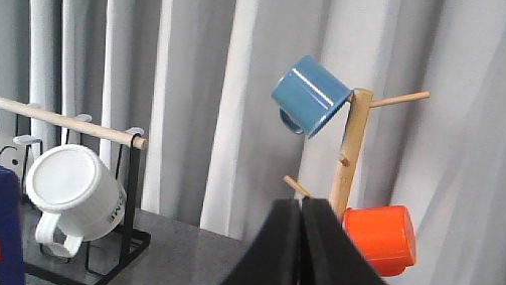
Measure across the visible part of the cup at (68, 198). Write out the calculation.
True span: about 11.6 cm
Opposite edges: (41, 156), (95, 239)
Span in the image = sqrt((95 - 41)^2 + (239 - 156)^2) = 99 px
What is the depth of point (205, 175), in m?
0.772
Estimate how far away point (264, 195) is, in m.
0.754
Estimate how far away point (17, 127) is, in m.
0.800
